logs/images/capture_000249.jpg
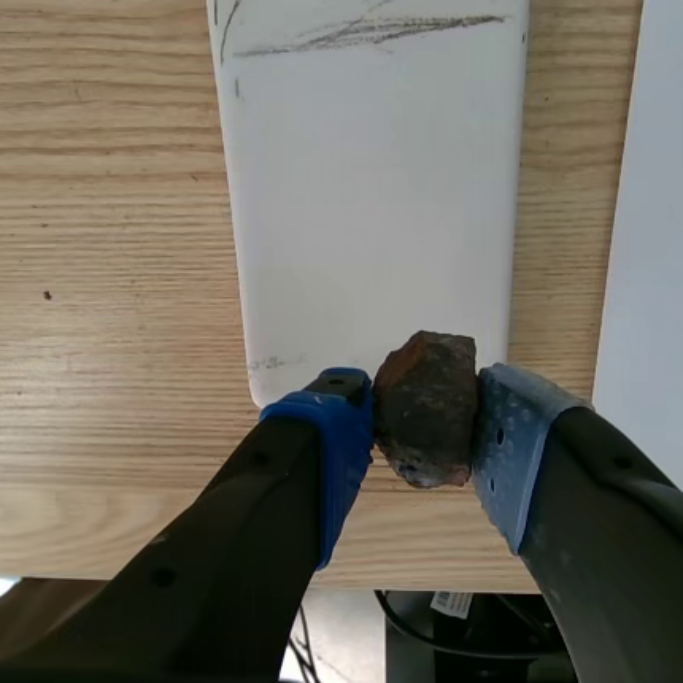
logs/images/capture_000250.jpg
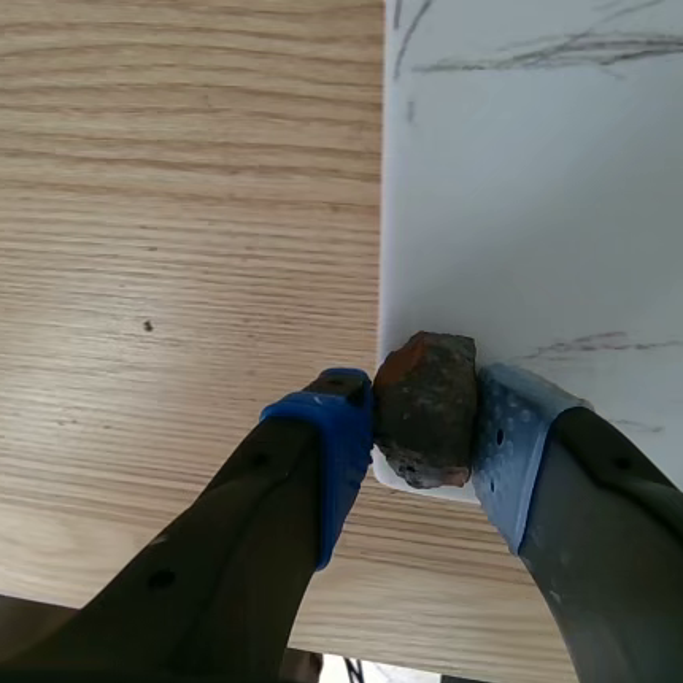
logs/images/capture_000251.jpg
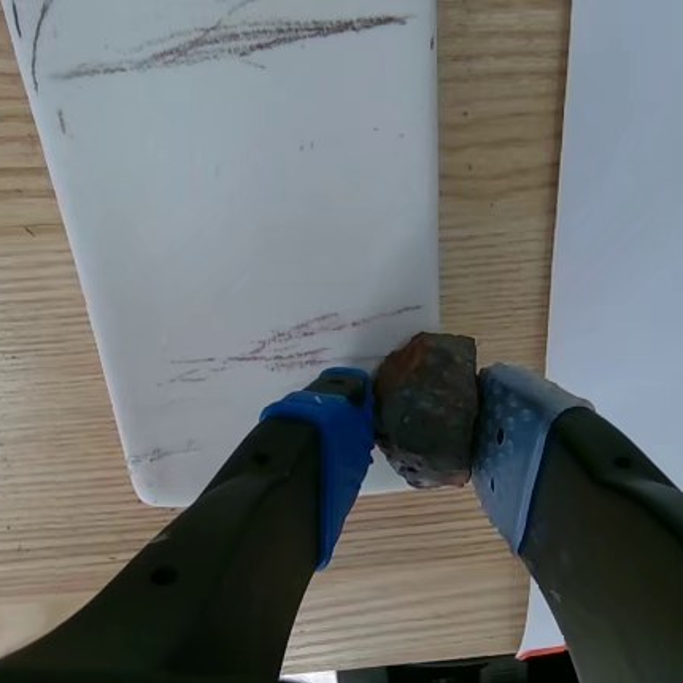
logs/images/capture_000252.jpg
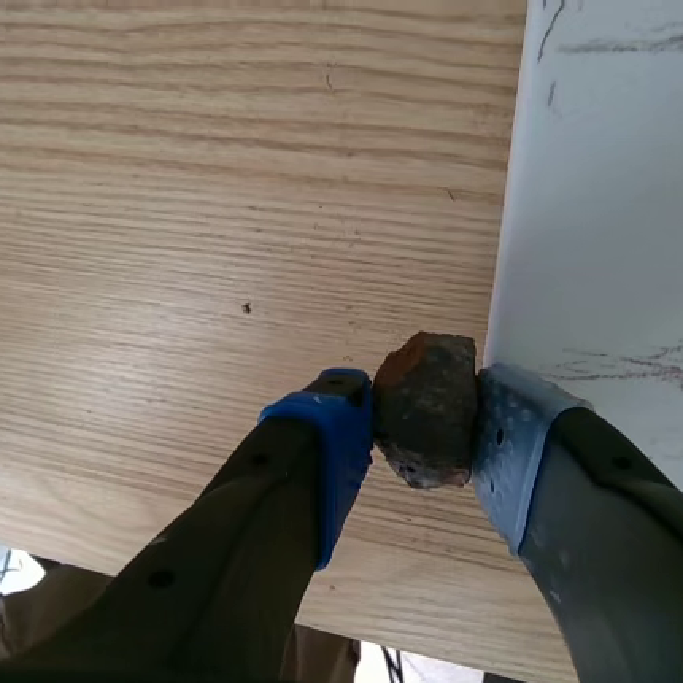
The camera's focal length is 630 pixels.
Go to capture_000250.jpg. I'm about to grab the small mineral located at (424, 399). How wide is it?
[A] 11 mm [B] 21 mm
B

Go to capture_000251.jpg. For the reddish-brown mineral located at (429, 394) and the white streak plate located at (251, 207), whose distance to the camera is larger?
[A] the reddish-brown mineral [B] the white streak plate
A

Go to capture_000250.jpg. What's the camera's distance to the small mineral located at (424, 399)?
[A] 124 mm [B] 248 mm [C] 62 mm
A

